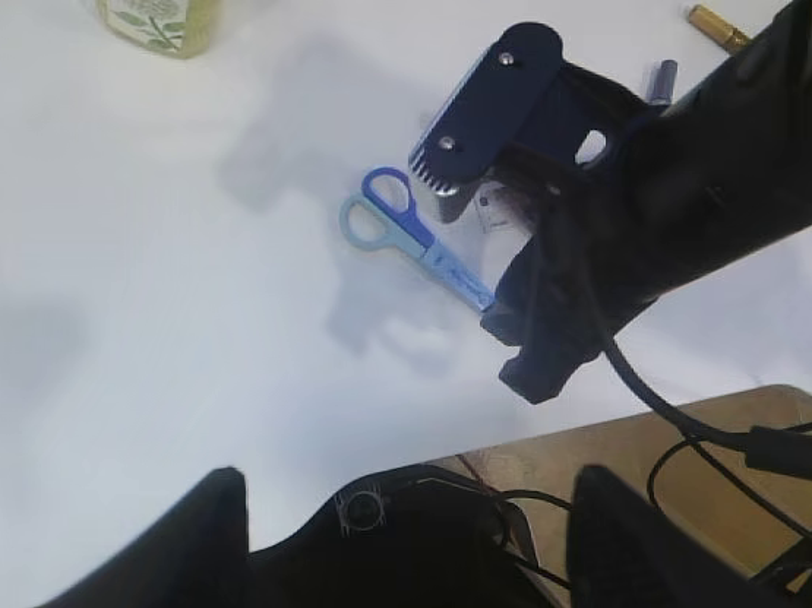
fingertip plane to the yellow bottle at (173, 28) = 29 centimetres
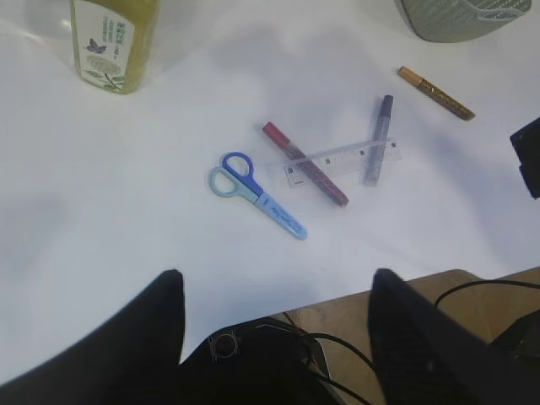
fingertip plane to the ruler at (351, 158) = 38 centimetres
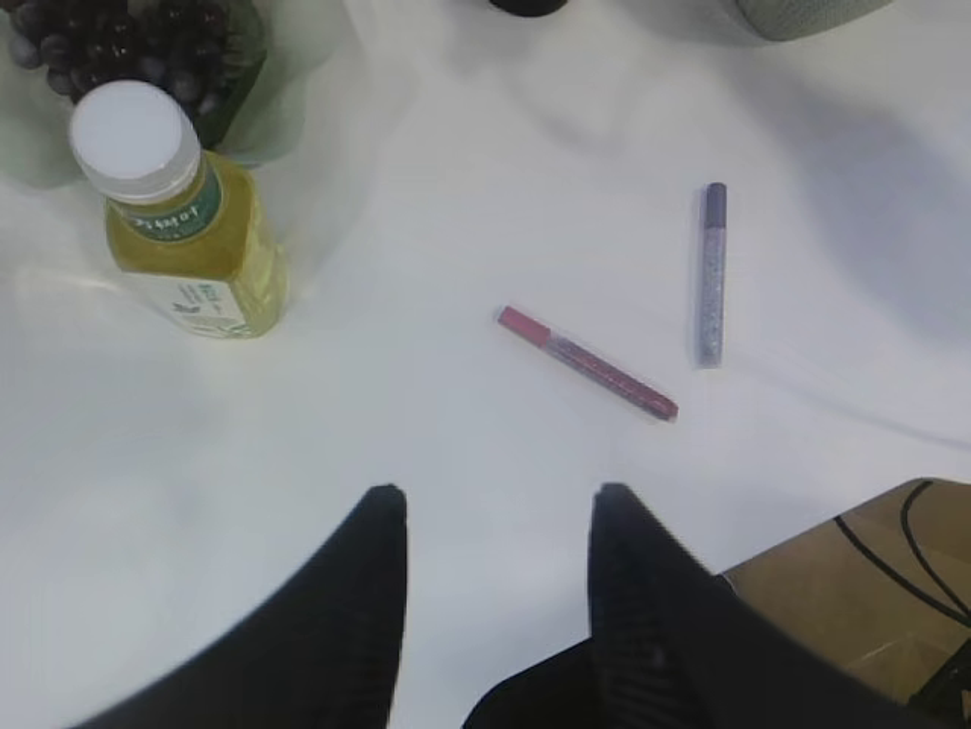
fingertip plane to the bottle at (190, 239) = 21 centimetres
